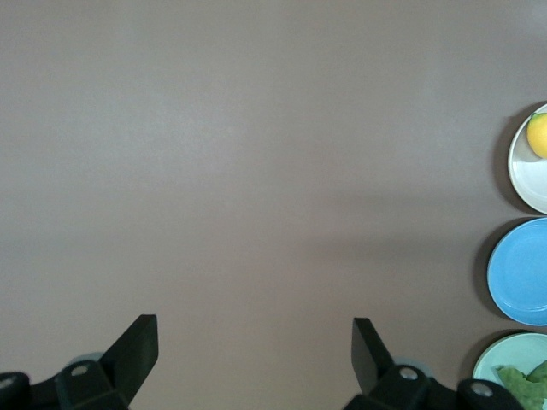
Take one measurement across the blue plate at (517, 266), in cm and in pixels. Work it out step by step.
True size: about 17.0 cm
Edges: (517, 227), (517, 320)
Size in the image = 320 - 227 = 93 px
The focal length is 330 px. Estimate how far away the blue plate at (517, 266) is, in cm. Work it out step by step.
Depth = focal length * true size / size in the image = 330 * 17.0 / 93 = 60.3 cm
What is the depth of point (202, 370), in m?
0.617
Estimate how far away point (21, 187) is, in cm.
57.5
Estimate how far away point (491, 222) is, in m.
0.583
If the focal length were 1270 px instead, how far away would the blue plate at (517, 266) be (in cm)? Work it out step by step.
Depth = focal length * true size / size in the image = 1270 * 17.0 / 93 = 232.2 cm
